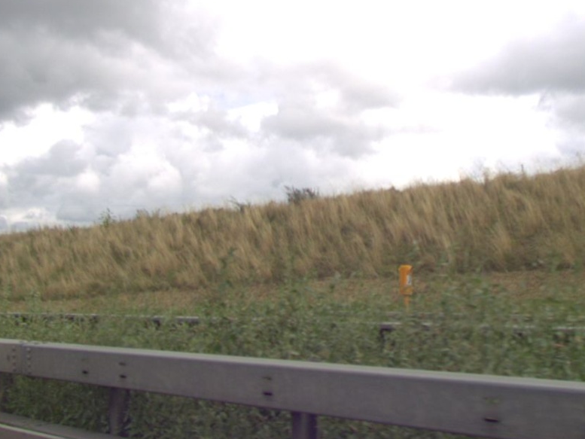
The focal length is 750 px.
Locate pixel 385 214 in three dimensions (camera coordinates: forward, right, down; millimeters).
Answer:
(30916, 3816, -144)

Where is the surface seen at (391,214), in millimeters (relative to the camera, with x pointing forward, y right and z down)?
(31604, 4167, -151)

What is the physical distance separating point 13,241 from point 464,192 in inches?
1511

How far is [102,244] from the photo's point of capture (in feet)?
153

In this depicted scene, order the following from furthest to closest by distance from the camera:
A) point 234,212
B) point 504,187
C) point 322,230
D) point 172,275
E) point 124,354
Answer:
point 234,212, point 172,275, point 322,230, point 504,187, point 124,354

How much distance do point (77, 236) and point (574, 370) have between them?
50723 mm

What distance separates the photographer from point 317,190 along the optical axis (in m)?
39.8

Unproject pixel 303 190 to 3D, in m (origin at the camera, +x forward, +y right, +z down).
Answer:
(39.91, 0.61, -1.45)

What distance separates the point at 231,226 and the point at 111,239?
11100 mm

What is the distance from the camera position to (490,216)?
93.0 feet

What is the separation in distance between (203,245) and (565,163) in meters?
17.4

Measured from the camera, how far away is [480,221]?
28.2 meters

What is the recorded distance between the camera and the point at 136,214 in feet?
161

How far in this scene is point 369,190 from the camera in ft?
121

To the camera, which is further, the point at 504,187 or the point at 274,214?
the point at 274,214

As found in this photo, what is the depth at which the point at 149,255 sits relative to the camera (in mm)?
40106

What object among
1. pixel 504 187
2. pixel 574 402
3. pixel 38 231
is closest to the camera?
pixel 574 402

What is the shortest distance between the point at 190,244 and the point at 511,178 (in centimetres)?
1733

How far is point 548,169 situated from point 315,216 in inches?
424

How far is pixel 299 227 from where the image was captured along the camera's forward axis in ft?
114

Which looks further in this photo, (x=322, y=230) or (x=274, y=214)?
(x=274, y=214)

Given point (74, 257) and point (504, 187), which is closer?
point (504, 187)

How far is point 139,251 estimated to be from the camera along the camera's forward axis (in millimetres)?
42609
